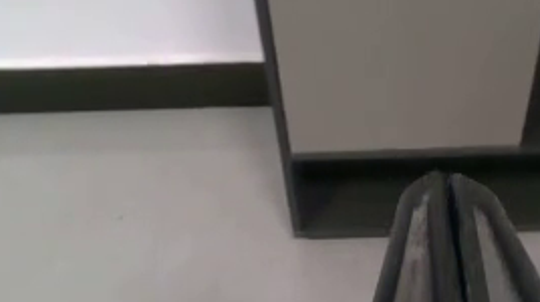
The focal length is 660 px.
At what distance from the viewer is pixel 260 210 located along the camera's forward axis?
0.654m

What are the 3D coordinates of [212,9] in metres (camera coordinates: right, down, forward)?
(-0.053, -0.140, 0.705)

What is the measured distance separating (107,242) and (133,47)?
21.6 centimetres

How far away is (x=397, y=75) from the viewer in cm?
48.5

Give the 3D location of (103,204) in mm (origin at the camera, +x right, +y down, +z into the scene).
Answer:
(-158, 54, 687)

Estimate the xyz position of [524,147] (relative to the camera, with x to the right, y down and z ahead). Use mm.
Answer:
(209, -4, 522)

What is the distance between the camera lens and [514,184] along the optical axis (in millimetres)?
624

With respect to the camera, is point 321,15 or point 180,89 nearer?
point 321,15

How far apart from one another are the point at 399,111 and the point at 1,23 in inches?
17.44

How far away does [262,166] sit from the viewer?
70.0 cm

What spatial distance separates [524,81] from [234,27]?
0.331 meters

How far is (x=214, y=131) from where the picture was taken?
748 mm

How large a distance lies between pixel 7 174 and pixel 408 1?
1.566 feet

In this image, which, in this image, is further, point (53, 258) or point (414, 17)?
point (53, 258)

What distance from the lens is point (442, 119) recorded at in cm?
51.0

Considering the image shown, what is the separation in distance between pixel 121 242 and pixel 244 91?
217 mm

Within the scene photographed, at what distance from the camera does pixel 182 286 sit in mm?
597

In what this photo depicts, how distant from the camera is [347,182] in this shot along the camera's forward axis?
0.641 m

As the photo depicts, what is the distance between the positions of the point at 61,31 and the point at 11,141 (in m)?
0.135

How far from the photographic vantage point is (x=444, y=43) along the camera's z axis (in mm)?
464
